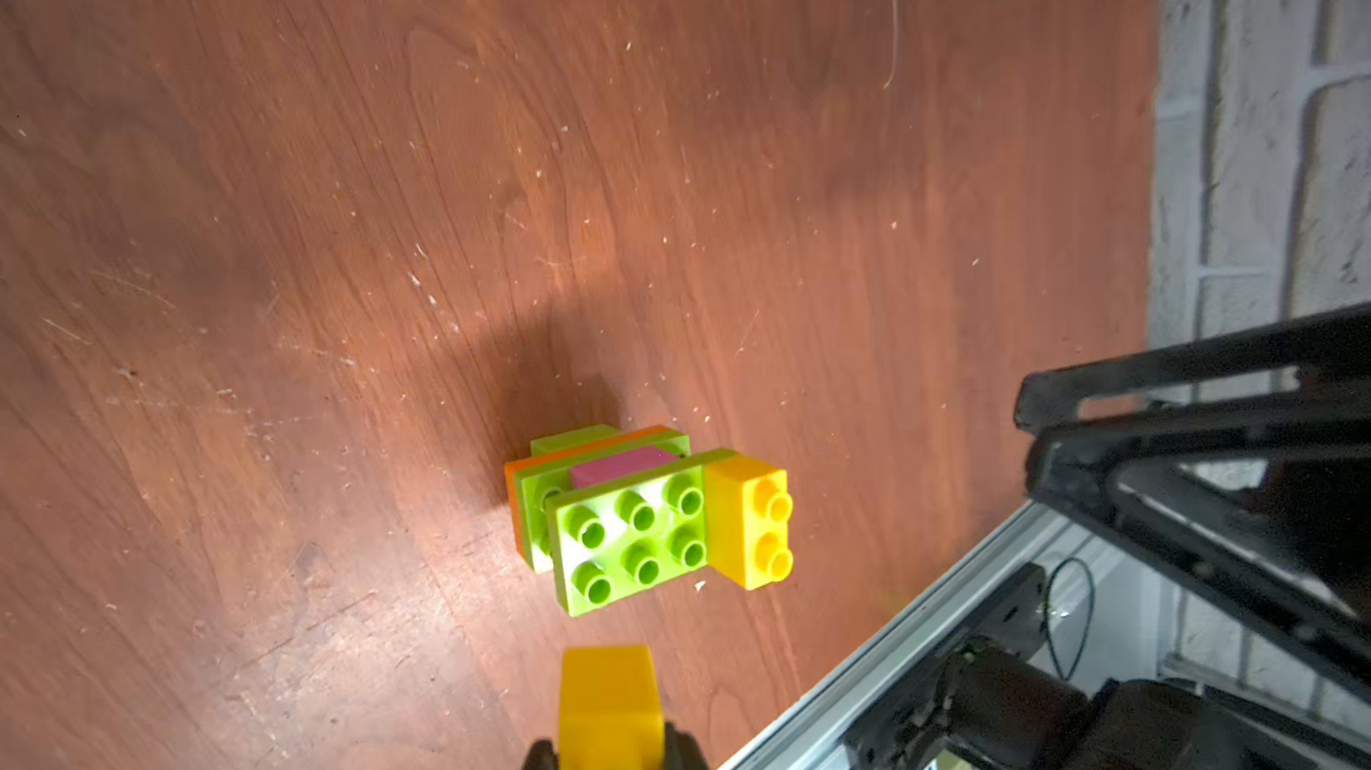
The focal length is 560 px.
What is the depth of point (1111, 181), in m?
0.37
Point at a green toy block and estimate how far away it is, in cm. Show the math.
Location: (624, 528)
Endpoints: (631, 475), (661, 583)
Apparent size = sqrt((661 - 631)**2 + (583 - 475)**2) = 112 px
Real size ~ 3.2 cm
Depth = focal length * real size / apparent size = 560 * 3.2 / 112 = 16.0 cm
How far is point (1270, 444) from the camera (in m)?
0.11
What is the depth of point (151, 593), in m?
0.17
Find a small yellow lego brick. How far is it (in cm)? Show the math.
Location: (746, 496)
Endpoints: (708, 523), (787, 520)
Apparent size = sqrt((787 - 708)**2 + (523 - 520)**2) = 79 px
Real size ~ 2.4 cm
Depth = focal length * real size / apparent size = 560 * 2.4 / 79 = 17.0 cm
